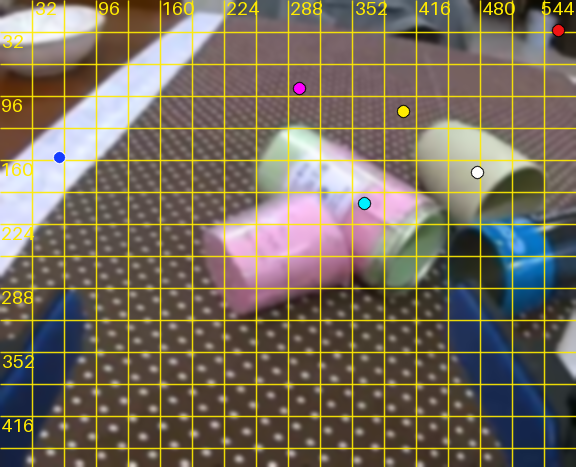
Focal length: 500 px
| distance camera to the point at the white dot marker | 34 centimeters |
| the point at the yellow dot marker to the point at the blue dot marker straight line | 37 centimeters |
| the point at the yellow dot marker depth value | 55 centimeters |
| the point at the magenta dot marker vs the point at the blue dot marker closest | the point at the blue dot marker |
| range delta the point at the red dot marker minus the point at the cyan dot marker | 313 centimeters |
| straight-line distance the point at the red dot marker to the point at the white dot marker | 405 centimeters |
